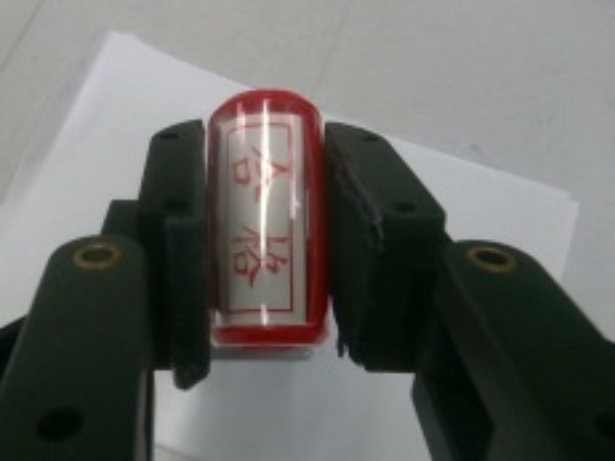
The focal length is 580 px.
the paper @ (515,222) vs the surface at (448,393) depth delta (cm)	10.2
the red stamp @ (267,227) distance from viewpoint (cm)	10.3
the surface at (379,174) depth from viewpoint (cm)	9.6
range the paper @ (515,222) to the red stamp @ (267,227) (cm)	10.6
